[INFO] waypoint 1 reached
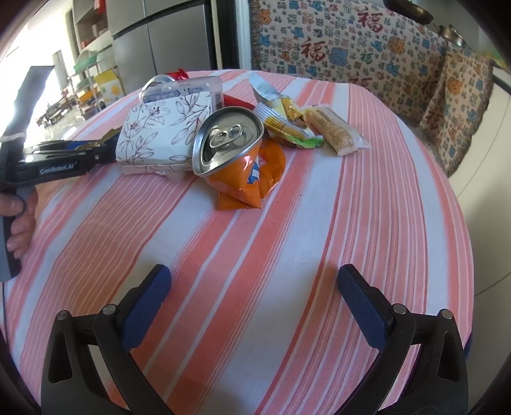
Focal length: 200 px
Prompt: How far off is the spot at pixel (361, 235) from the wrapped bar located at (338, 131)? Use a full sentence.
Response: A string stretched from the wrapped bar located at (338, 131) to the spot at pixel (361, 235) would measure 10 centimeters.

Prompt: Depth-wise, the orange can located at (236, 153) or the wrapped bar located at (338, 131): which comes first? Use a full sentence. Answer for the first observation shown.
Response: Comparing the orange can located at (236, 153) and the wrapped bar located at (338, 131), the smaller distance from the camera belongs to the orange can.

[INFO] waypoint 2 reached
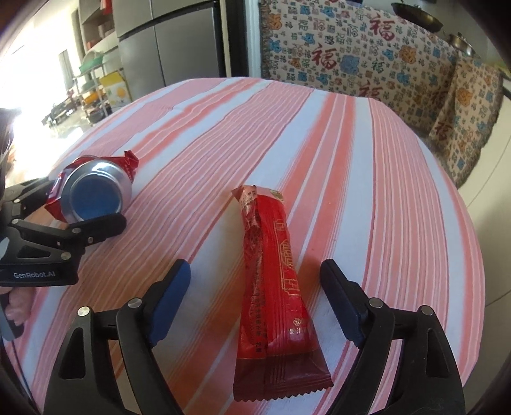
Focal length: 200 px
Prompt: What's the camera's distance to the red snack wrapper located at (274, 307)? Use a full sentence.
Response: The red snack wrapper located at (274, 307) is at a depth of 8 centimeters.

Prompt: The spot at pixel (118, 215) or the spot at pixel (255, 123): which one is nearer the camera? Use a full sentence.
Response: Of the spot at pixel (255, 123) and the spot at pixel (118, 215), the one nearer the lens is the spot at pixel (118, 215).

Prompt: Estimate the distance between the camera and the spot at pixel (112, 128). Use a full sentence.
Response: As far as I can tell, the spot at pixel (112, 128) is 26 centimeters from the camera.

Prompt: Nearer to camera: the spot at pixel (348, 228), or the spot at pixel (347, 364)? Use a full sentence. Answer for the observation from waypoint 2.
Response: Between the spot at pixel (347, 364) and the spot at pixel (348, 228), the nearer to the camera turns out to be the spot at pixel (347, 364).

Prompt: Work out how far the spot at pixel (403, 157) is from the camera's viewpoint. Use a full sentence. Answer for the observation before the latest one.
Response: The camera sees the spot at pixel (403, 157) at a depth of 17 centimeters.

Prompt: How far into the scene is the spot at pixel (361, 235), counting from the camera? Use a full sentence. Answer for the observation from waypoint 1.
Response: The z-distance from the camera to the spot at pixel (361, 235) is 12 centimeters.

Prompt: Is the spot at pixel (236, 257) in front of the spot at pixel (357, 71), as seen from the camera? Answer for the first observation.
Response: Yes

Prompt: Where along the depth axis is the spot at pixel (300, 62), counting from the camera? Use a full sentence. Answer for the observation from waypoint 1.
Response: The range from the camera to the spot at pixel (300, 62) is 73 centimeters.

